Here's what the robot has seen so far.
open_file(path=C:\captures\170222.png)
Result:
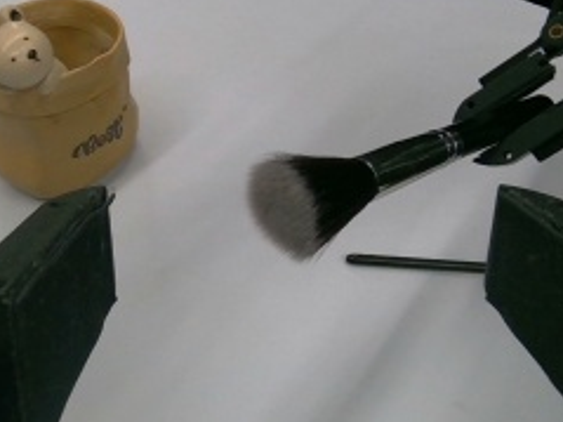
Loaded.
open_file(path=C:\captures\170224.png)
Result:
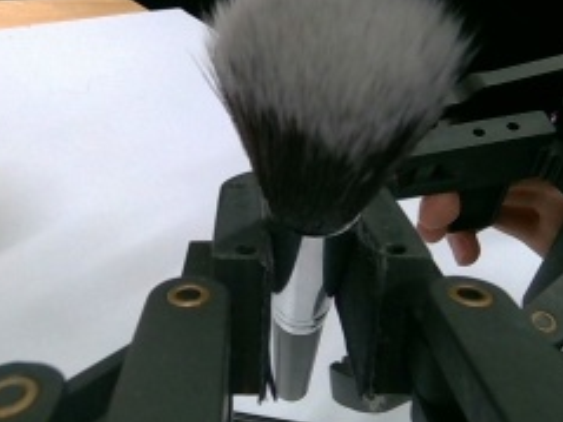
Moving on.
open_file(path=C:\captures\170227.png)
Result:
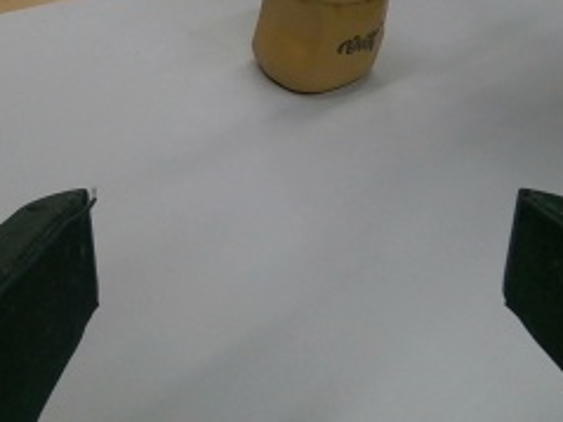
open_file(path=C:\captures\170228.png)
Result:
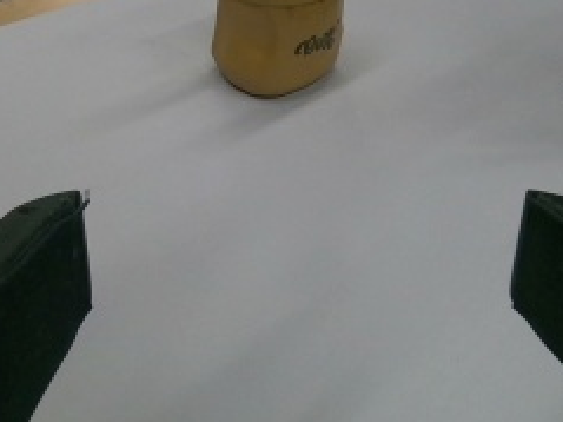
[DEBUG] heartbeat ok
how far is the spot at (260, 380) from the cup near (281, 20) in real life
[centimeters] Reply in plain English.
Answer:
The actual distance between the cup near (281, 20) and the spot at (260, 380) is close to 19.4 centimeters.
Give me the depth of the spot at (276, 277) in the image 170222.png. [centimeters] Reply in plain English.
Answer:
The depth of the spot at (276, 277) in the image 170222.png is 26.4 centimeters.
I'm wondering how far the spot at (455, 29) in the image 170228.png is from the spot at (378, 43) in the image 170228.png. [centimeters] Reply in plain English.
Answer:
The actual distance between the spot at (378, 43) in the image 170228.png and the spot at (455, 29) in the image 170228.png is close to 6.9 centimeters.
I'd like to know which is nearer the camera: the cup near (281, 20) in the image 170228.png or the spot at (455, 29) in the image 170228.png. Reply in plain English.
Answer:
Between the spot at (455, 29) in the image 170228.png and the cup near (281, 20) in the image 170228.png, the nearer to the camera turns out to be the cup near (281, 20) in the image 170228.png.
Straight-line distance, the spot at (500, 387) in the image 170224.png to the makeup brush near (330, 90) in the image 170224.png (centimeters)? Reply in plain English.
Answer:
Taking depth into account, the spot at (500, 387) in the image 170224.png and the makeup brush near (330, 90) in the image 170224.png are 3.9 centimeters apart.
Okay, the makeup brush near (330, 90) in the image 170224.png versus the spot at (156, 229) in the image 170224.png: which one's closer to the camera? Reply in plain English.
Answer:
Comparing how far the makeup brush near (330, 90) in the image 170224.png and the spot at (156, 229) in the image 170224.png are from the camera, the nearer is the makeup brush near (330, 90) in the image 170224.png.
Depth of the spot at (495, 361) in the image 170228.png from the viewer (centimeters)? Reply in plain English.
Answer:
The camera sees the spot at (495, 361) in the image 170228.png at a depth of 20.4 centimeters.
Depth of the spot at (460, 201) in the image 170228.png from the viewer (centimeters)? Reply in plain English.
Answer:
The spot at (460, 201) in the image 170228.png sits 26.5 centimeters from the camera.
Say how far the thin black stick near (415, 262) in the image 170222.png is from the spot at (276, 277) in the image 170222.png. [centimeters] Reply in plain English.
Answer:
The estimated distance from the spot at (276, 277) in the image 170222.png to the thin black stick near (415, 262) in the image 170222.png is 7.5 centimeters.
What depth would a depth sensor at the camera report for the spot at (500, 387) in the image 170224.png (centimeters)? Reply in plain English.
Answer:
Seen from the camera, the spot at (500, 387) in the image 170224.png lies at a depth of 5.8 centimeters.
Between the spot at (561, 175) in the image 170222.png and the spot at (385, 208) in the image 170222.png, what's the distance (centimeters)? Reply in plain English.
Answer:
Taking depth into account, the spot at (561, 175) in the image 170222.png and the spot at (385, 208) in the image 170222.png are 12.6 centimeters apart.
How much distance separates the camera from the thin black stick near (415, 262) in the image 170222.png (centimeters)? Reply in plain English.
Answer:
The camera sees the thin black stick near (415, 262) in the image 170222.png at a depth of 27.7 centimeters.
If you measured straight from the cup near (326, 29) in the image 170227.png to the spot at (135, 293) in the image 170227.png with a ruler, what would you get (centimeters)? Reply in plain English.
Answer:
The 3D distance between the cup near (326, 29) in the image 170227.png and the spot at (135, 293) in the image 170227.png comes to 18.4 centimeters.
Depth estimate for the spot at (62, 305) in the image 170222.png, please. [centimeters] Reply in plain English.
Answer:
The range from the camera to the spot at (62, 305) in the image 170222.png is 7.5 centimeters.
